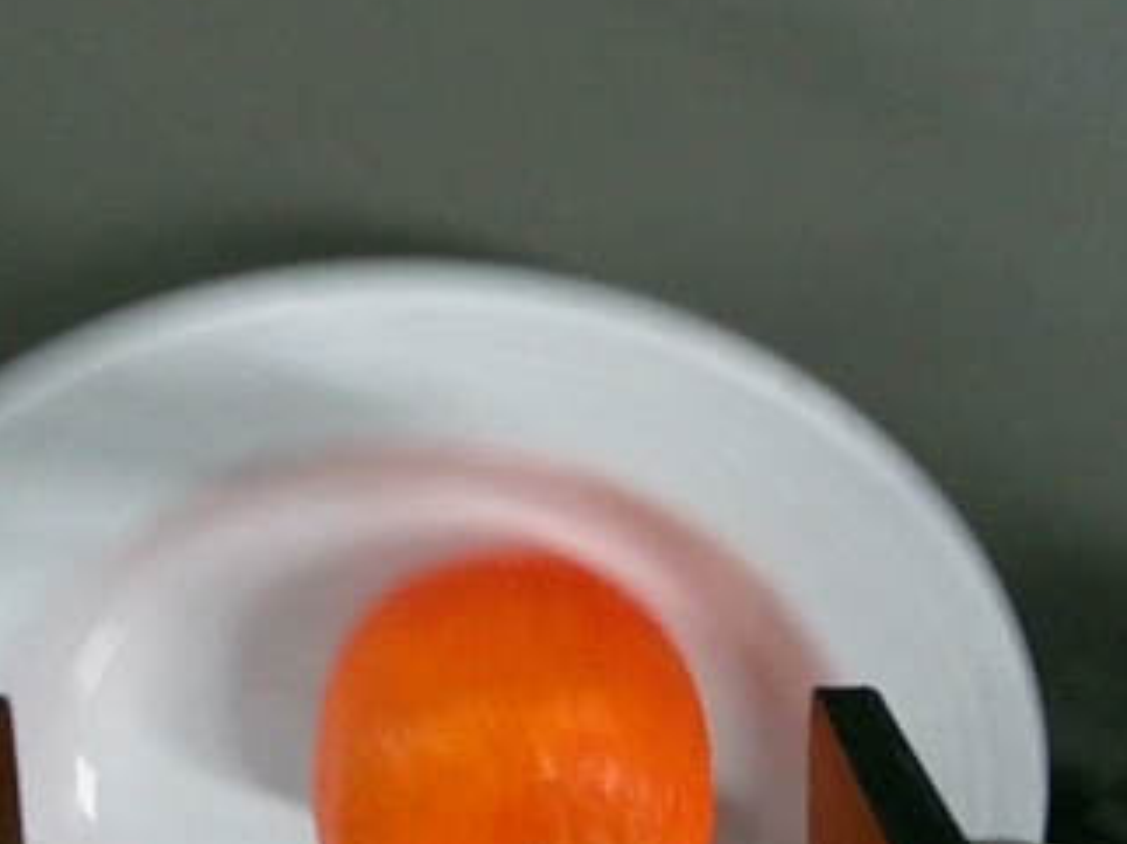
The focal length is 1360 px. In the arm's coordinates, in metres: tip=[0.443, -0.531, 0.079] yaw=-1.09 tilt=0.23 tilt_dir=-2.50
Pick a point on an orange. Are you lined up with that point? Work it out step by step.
Orange: pixel (516, 772)
Spot straight below the gripper: (426, 506)
Offset right in the image ≈ 0.013 m
Offset up in the image ≈ -0.023 m
Image right, in the arm's axes = (cos(yaw), sin(yaw)) = (cos(-1.09), sin(-1.09)) = (0.462, -0.887)
Image up, in the arm's axes = (-sin(yaw), cos(yaw)) = (0.887, 0.462)
Move = offset right * image right + offset up * image up = 0.013 * (0.462, -0.887) + (-0.023) * (0.887, 0.462) = (-0.014, -0.022) m
Target = tip + move = (0.443, -0.531) + (-0.014, -0.022) = (0.429, -0.553) m
Length of the move = sqrt((-0.014)^2 + (-0.022)^2) = 0.026 m
Lined up (within 0.02 m)? 0.026 >= 0.02, so no
